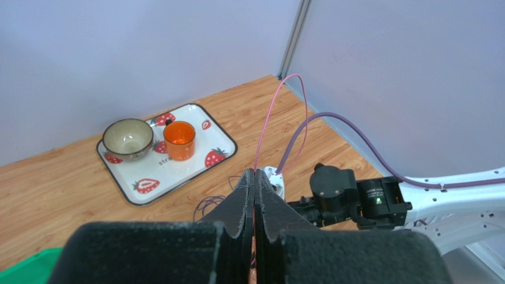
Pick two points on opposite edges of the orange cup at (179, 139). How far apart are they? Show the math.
True span: about 11.5 cm
Edges: (178, 160), (180, 121)
Apparent span = sqrt((180 - 178)^2 + (160 - 121)^2) = 39 px
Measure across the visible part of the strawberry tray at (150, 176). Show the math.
True span: about 35.2 cm
Edges: (113, 177), (217, 123)
Apparent span = sqrt((217 - 113)^2 + (177 - 123)^2) = 117 px
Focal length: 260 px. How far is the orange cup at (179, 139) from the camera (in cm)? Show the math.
Distance from the camera = focal length * true span / apparent span = 260 * 11.5 / 39 = 76.7 cm
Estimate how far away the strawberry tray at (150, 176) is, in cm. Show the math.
Distance from the camera = focal length * true span / apparent span = 260 * 35.2 / 117 = 78.2 cm
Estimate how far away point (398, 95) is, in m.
0.800
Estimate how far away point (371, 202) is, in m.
0.409
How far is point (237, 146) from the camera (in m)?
0.829
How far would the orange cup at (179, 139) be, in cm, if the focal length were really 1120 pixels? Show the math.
Distance from the camera = focal length * true span / apparent span = 1120 * 11.5 / 39 = 330.3 cm
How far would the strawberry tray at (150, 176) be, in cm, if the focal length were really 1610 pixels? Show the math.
Distance from the camera = focal length * true span / apparent span = 1610 * 35.2 / 117 = 484.4 cm
